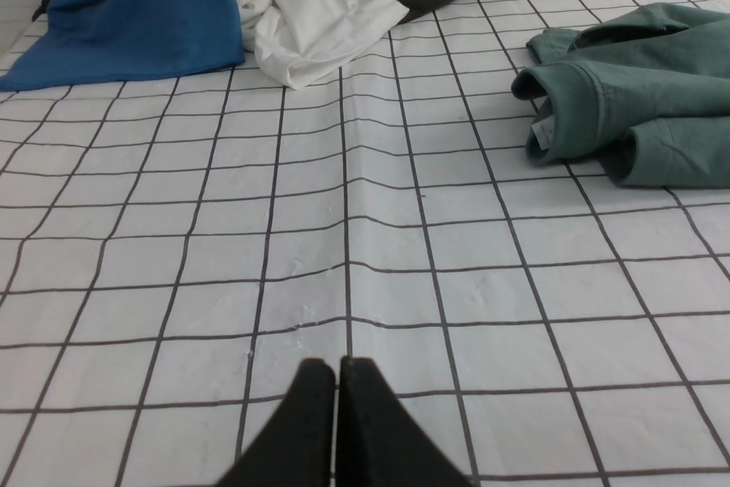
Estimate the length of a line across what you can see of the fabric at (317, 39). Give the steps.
True span ≈ 10.8 cm
Endpoints: (255, 39), (378, 39)
Apparent span = 378 − 255 = 123 px
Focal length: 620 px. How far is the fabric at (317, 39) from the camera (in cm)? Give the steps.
Distance from the camera = focal length × true span / apparent span = 620 × 10.8 / 123 = 54.4 cm
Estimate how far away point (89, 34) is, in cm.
62.3
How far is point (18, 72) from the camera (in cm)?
57.8
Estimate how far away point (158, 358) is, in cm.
29.9
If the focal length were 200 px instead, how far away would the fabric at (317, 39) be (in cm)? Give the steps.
Distance from the camera = focal length × true span / apparent span = 200 × 10.8 / 123 = 17.6 cm
